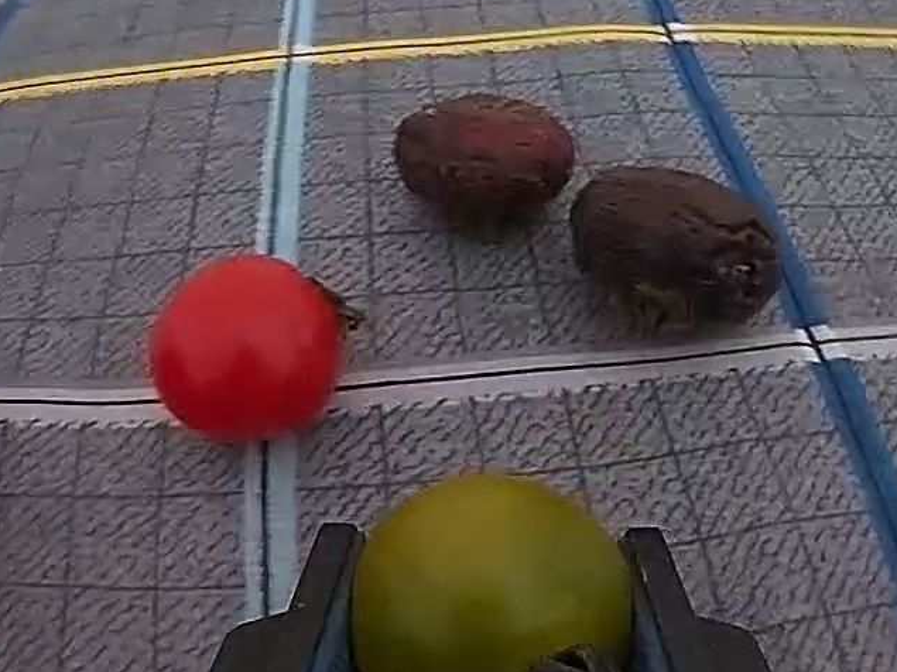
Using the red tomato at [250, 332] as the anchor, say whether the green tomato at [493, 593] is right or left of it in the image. Right.
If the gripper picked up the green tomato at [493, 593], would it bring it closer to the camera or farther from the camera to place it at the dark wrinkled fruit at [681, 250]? Farther.
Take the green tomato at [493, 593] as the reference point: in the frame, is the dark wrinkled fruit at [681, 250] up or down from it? Up.
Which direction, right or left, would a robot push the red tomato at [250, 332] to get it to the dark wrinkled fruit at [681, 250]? Right.
